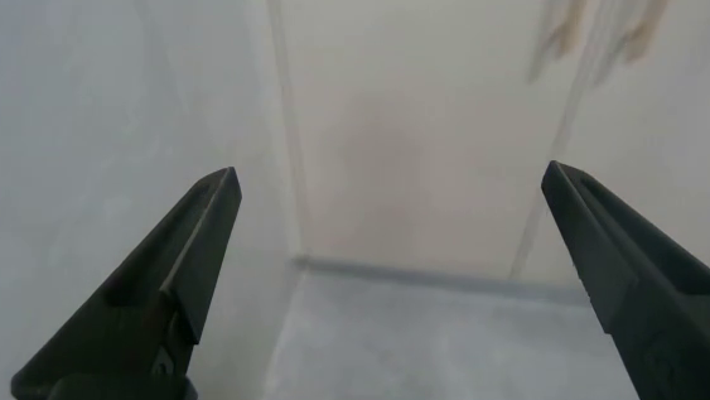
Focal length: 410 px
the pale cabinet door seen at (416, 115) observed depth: 22.5in
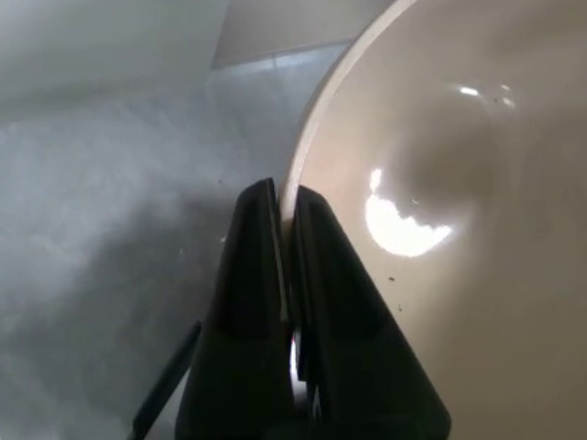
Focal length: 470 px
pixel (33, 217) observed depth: 22.8in
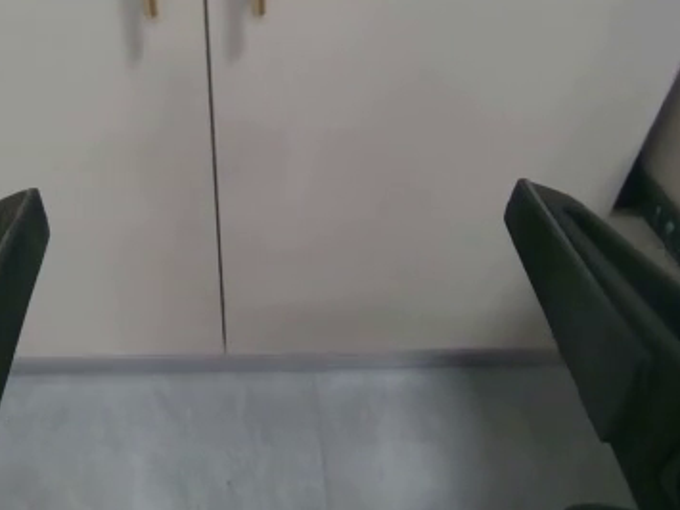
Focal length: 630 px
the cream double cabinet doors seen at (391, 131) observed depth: 22.4in
